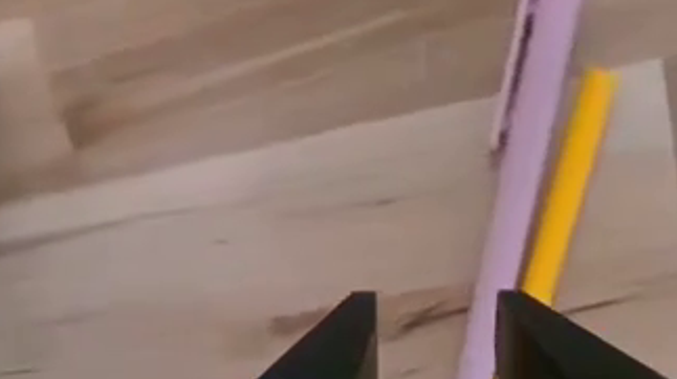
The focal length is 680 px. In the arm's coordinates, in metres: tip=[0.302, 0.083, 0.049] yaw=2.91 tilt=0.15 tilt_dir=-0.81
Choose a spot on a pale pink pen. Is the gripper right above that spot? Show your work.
Pale pink pen: pixel (527, 170)
Going straight down, the gripper lands at: (453, 211)
Error right in the picture ≈ 0.017 m
Error up in the picture ≈ 0.011 m
Picture right, in the arm's axes = (cos(yaw), sin(yaw)) = (cos(2.91), sin(2.91)) = (-0.973, 0.230)
Picture up, in the arm's axes = (-sin(yaw), cos(yaw)) = (-0.230, -0.973)
Move = error right * picture right + error up * picture up = 0.017 * (-0.973, 0.230) + 0.011 * (-0.230, -0.973) = (-0.019, -0.007) m
New position = tip + move = (0.302, 0.083) + (-0.019, -0.007) = (0.283, 0.076) m
Distance to move = sqrt((-0.019)^2 + (-0.007)^2) = 0.02025 m
Lined up (within 0.02 m)? 0.02025 >= 0.02, so no
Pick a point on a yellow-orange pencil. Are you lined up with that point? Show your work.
Yellow-orange pencil: pixel (546, 275)
Going straight down, the gripper lands at: (453, 211)
Error right in the picture ≈ 0.023 m
Error up in the picture ≈ -0.014 m
Picture right, in the arm's axes = (cos(yaw), sin(yaw)) = (cos(2.91), sin(2.91)) = (-0.973, 0.230)
Picture up, in the arm's axes = (-sin(yaw), cos(yaw)) = (-0.230, -0.973)
Move = error right * picture right + error up * picture up = 0.023 * (-0.973, 0.230) + (-0.014) * (-0.230, -0.973) = (-0.019, 0.019) m
New position = tip + move = (0.302, 0.083) + (-0.019, 0.019) = (0.283, 0.102) m
Distance to move = sqrt((-0.019)^2 + 0.019^2) = 0.027 m
Lined up (within 0.02 m)? 0.027 >= 0.02, so no
